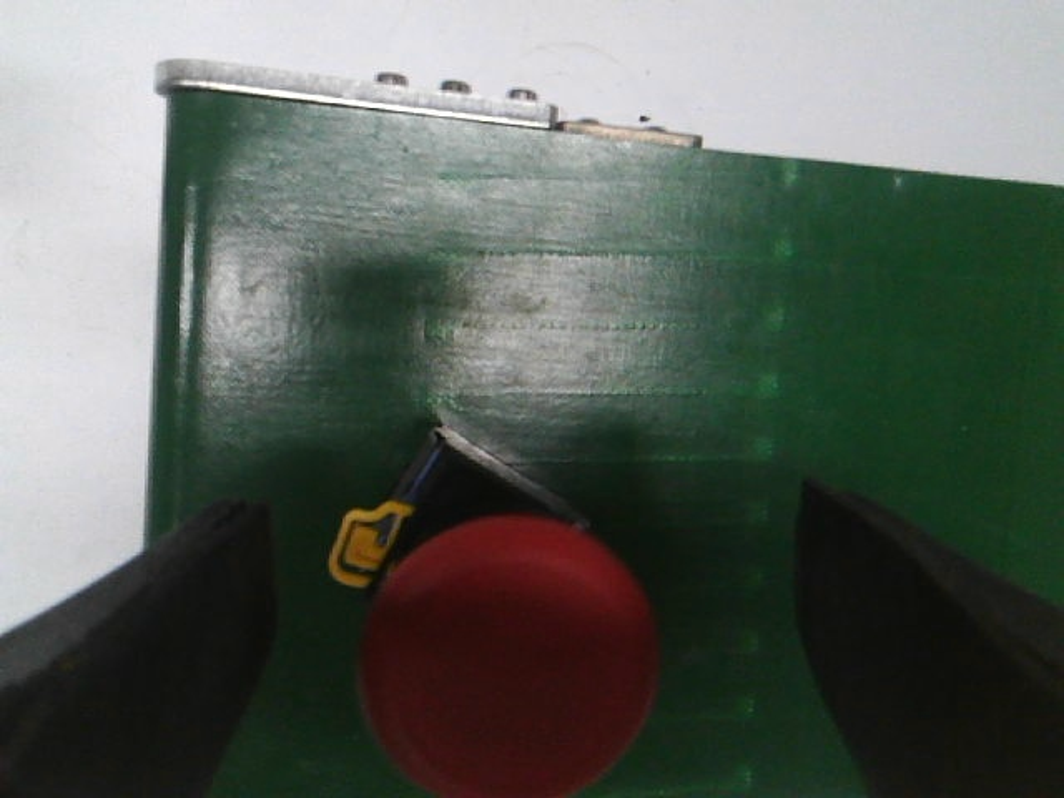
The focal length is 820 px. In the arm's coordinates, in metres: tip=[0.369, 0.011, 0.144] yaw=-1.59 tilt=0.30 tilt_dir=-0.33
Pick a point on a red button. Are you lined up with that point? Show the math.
Red button: at (511, 650)
Going straight down, the gripper lands at: (523, 576)
Error right in the image: about -0.002 m
Error up in the image: about -0.010 m
Image right, in the arm's axes = (cos(yaw), sin(yaw)) = (cos(-1.59), sin(-1.59)) = (-0.019, -1.000)
Image up, in the arm's axes = (-sin(yaw), cos(yaw)) = (1.000, -0.019)
Move = error right * image right + error up * image up = -0.002 * (-0.019, -1.000) + (-0.010) * (1.000, -0.019) = (-0.010, 0.002) m
Target = tip + move = (0.369, 0.011) + (-0.010, 0.002) = (0.359, 0.013) m
Distance to move = sqrt((-0.010)^2 + 0.002^2) = 0.010 m
Lined up (within 0.02 m)? 0.010 < 0.02, so yes
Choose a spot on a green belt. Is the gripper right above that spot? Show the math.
Green belt: at (581, 300)
Going straight down, the gripper lands at: (523, 576)
Error right in the image: about 0.017 m
Error up in the image: about 0.043 m
Image right, in the arm's axes = (cos(yaw), sin(yaw)) = (cos(-1.59), sin(-1.59)) = (-0.019, -1.000)
Image up, in the arm's axes = (-sin(yaw), cos(yaw)) = (1.000, -0.019)
Move = error right * image right + error up * image up = 0.017 * (-0.019, -1.000) + 0.043 * (1.000, -0.019) = (0.043, -0.018) m
Target = tip + move = (0.369, 0.011) + (0.043, -0.018) = (0.412, -0.007) m
Distance to move = sqrt(0.043^2 + (-0.018)^2) = 0.047 m
Lined up (within 0.02 m)? 0.047 >= 0.02, so no
